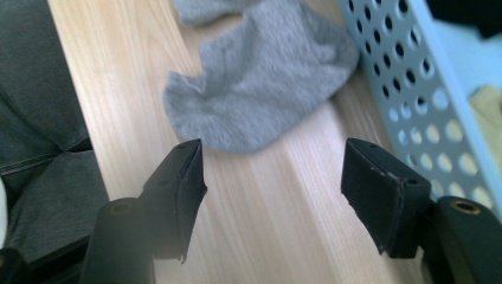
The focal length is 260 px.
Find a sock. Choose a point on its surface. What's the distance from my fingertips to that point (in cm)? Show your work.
Where the fingertips would meet: pixel (270, 156), depth ~ 11.2 cm
Sock: pixel (280, 62), depth ~ 18.8 cm
Forward = object depth - fingertip depth = 18.8 - 11.2 = 7.6 cm
Right of the fingertips ~ 1.3 cm
Down from the fingertips ~ -6.5 cm
Straight-line distance = sqrt(forward**2 + right**2 + down**2) = sqrt(7.6**2 + 1.3**2 + (-6.5)**2) = 10.1 cm
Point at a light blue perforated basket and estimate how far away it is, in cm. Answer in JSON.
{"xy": [429, 60], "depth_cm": 10.6}
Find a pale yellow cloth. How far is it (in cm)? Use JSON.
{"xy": [487, 98], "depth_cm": 16.9}
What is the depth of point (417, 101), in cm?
12.7
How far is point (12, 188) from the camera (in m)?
0.282
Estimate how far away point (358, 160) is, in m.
0.088
